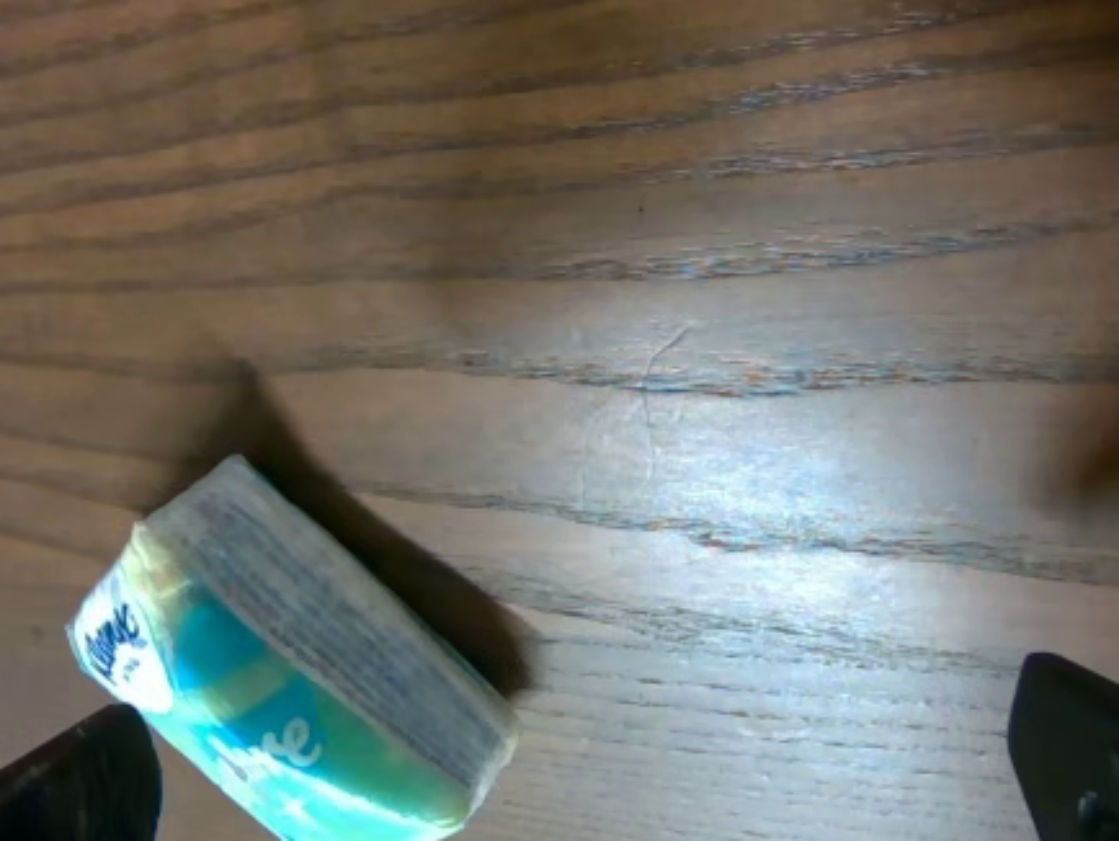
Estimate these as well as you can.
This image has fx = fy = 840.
* **estimated depth of the white-and-green Kleenex tissue pack:** 0.135 m
* **width (the white-and-green Kleenex tissue pack):** 0.044 m
